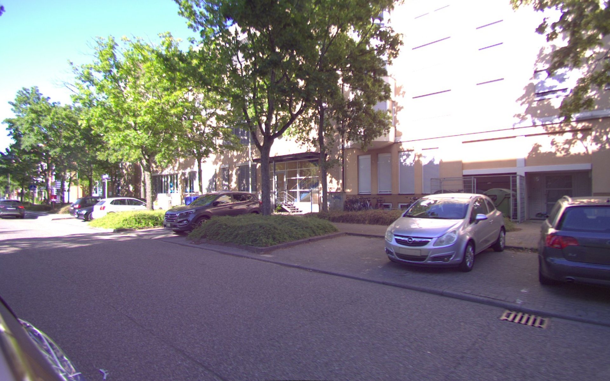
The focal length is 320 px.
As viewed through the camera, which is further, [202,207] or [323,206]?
[323,206]

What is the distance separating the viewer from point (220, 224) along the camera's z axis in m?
10.3

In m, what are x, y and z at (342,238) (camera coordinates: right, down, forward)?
(1.44, 1.62, 10.72)

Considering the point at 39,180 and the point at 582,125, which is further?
the point at 39,180

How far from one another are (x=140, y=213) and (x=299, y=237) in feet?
33.3

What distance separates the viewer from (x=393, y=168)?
61.1 ft

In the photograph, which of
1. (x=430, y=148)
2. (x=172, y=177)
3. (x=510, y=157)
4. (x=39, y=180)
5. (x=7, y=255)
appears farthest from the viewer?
(x=39, y=180)

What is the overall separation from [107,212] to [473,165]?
2016 cm

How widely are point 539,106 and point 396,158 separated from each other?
272 inches

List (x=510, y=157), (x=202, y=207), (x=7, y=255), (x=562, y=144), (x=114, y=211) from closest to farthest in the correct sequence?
(x=7, y=255) < (x=202, y=207) < (x=562, y=144) < (x=510, y=157) < (x=114, y=211)

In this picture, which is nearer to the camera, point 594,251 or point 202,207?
point 594,251

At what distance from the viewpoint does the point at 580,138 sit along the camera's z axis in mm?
13327

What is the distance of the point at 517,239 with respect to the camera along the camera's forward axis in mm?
9392

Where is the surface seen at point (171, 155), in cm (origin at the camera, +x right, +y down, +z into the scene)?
(-1044, -271, 2566)

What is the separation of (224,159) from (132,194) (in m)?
20.6

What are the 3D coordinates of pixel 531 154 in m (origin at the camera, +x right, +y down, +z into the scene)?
(10.52, -1.55, 14.42)

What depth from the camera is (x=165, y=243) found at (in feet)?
36.0

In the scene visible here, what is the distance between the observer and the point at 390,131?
15.6m

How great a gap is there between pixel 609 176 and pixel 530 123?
3.48 meters

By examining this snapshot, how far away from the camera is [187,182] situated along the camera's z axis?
1395 inches

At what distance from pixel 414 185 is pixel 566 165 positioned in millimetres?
6635

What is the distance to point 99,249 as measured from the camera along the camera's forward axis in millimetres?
9619

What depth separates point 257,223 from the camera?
9500 millimetres
